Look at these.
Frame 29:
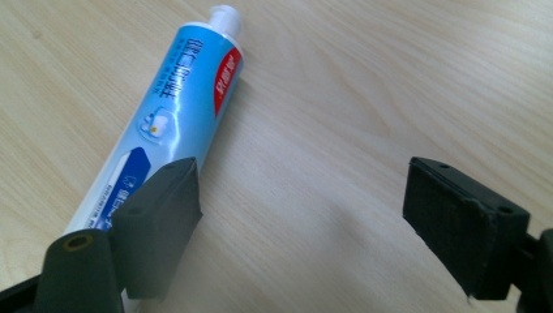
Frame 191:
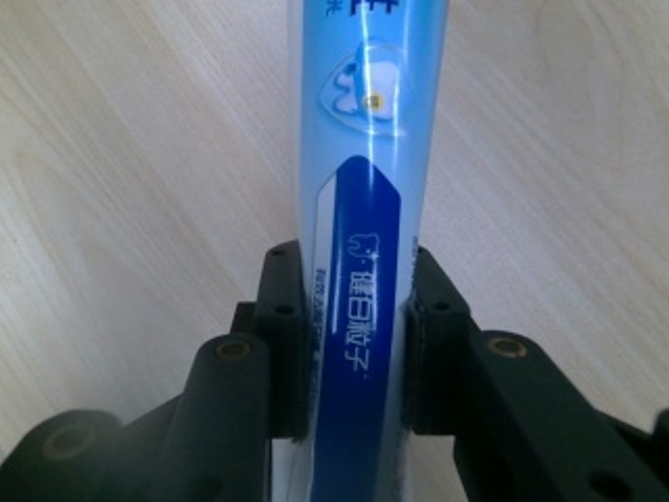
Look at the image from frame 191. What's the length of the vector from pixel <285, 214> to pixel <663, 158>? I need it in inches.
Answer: 5.1 in
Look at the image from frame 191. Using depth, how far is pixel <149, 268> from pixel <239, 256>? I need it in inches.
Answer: 1.3 in
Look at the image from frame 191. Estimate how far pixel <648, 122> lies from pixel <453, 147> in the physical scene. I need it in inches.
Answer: 2.6 in
